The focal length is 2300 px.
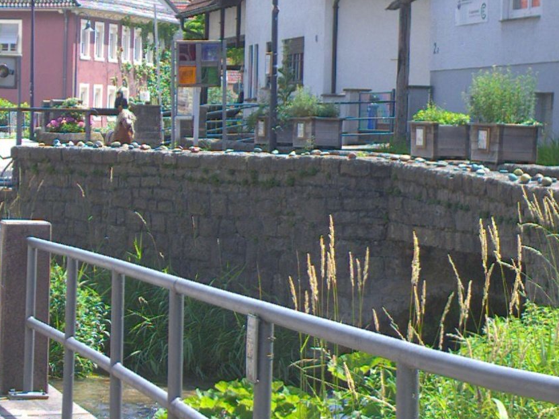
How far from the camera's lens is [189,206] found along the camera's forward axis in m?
23.5

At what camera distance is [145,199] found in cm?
2410

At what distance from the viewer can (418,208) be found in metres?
21.1

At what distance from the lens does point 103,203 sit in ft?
81.4

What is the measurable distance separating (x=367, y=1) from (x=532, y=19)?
11539 mm

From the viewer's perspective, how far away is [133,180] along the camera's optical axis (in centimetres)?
2430

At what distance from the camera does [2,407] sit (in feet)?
46.5

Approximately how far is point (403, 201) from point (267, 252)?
5.84ft

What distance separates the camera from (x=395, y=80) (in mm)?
52459

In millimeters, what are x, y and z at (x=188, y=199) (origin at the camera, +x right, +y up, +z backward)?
(-933, 103, -23517)

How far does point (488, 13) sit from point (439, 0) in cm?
921

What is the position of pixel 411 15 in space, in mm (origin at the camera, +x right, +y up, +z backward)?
(2992, 4359, -52420)

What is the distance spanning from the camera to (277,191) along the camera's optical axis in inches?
883

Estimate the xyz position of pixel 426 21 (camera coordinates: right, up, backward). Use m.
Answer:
(2.90, 3.68, -45.51)

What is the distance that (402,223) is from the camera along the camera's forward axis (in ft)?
70.2
